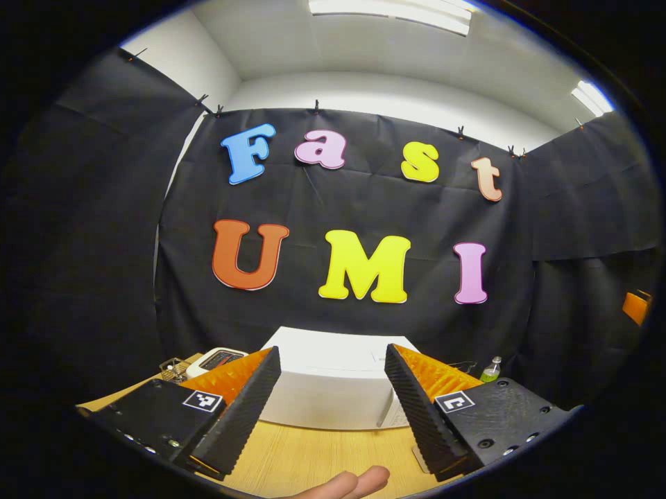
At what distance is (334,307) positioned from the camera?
30.81 inches

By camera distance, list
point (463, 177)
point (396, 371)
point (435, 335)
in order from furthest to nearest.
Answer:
point (463, 177) > point (435, 335) > point (396, 371)

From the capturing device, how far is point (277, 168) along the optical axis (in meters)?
0.846

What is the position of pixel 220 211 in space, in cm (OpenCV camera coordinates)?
(-45.6, -17.7, 80.4)

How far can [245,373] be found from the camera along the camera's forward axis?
0.328 ft

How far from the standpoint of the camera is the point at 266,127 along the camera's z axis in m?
0.852

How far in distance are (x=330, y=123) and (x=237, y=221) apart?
65.7cm

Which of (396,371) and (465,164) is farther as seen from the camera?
(465,164)

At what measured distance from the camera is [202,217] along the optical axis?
30.98 inches

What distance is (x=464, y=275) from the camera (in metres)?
0.774

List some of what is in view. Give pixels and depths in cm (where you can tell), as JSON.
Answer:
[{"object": "counter", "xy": [318, 457]}, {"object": "microwave", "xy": [332, 388], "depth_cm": 33.6}]

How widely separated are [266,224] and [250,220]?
7.1 centimetres

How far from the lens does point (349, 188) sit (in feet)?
2.815

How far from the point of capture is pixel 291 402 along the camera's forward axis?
0.332 metres

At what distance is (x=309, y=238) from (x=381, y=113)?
2.799 feet

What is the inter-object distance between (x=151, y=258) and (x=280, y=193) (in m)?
0.623

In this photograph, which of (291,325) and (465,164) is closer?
(291,325)

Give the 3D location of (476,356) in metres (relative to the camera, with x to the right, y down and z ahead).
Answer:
(0.615, 0.523, 0.702)
